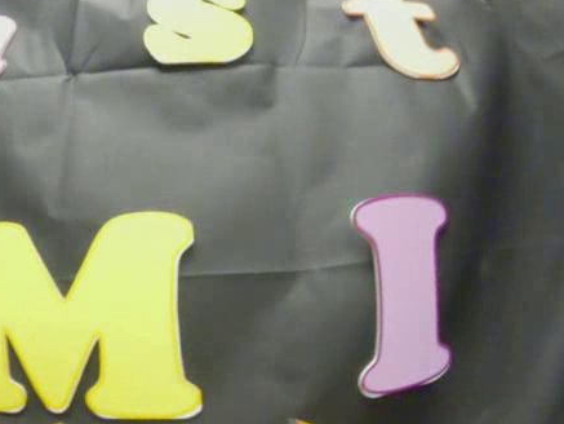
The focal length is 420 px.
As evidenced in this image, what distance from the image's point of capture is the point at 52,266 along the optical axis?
58.1 cm

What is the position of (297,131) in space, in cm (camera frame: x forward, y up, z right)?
(77.1, 17.1, 3.4)

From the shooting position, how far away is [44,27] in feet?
2.69

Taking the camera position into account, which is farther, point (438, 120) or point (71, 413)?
point (438, 120)

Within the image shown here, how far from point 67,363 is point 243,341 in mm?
266

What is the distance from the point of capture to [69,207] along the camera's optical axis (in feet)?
2.06

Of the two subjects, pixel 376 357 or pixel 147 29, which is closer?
pixel 376 357

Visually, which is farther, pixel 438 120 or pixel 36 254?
pixel 438 120

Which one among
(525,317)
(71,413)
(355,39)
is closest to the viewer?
(71,413)

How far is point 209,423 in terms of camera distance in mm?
519

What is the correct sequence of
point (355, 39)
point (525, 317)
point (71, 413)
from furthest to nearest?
point (355, 39) > point (525, 317) > point (71, 413)

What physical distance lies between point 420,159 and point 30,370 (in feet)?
2.56

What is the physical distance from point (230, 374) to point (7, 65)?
881 millimetres

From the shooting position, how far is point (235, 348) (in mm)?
572

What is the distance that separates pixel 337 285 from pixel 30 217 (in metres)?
0.52

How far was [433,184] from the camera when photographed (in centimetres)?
72.7

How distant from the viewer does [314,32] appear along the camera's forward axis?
92.0 cm

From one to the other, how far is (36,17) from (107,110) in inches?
17.88

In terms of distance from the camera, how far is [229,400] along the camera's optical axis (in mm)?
539

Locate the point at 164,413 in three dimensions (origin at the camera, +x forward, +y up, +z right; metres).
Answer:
(0.511, -0.325, -0.155)

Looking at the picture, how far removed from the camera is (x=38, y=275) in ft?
1.85

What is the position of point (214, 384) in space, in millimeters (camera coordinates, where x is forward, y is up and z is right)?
(545, -280, -87)

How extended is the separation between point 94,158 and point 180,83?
0.824 ft
